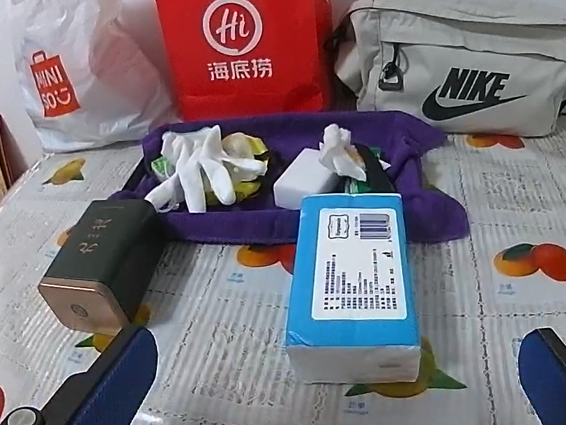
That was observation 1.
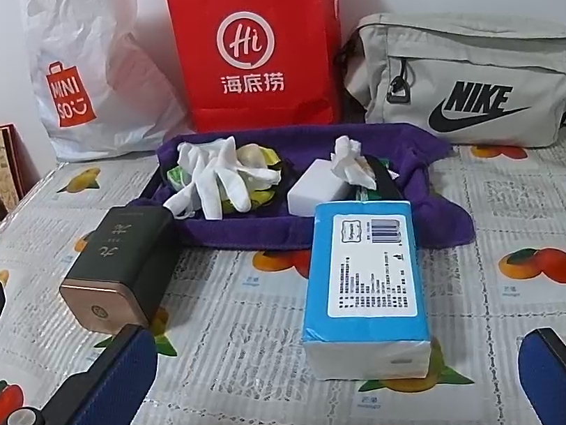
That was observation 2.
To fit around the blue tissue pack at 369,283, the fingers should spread 8.8 cm.
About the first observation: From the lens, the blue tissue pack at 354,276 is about 30.7 cm away.
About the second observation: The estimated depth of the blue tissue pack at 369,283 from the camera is 31.9 cm.
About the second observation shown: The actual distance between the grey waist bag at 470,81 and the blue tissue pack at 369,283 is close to 35.3 cm.
